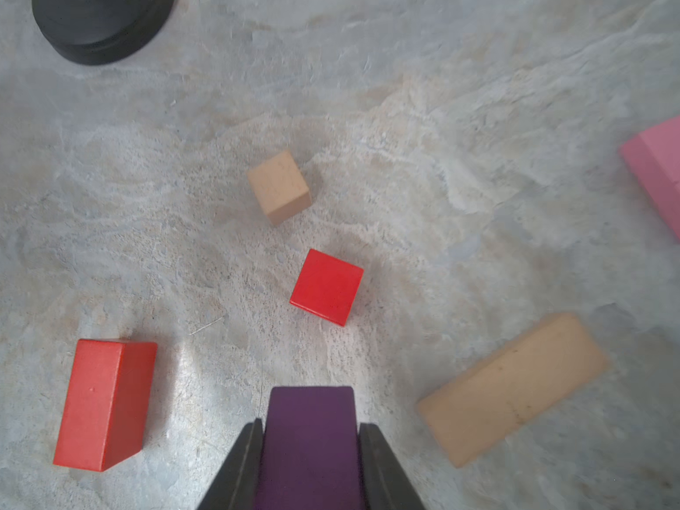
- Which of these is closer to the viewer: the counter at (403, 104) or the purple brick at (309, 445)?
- The purple brick is closer to the camera.
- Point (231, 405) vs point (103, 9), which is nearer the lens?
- It looks like point (231, 405) is nearer.
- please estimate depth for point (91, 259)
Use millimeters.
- About 188 mm from the camera.
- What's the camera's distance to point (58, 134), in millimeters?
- Looks like 210 mm.
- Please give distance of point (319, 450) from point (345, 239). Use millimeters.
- Just about 123 mm.
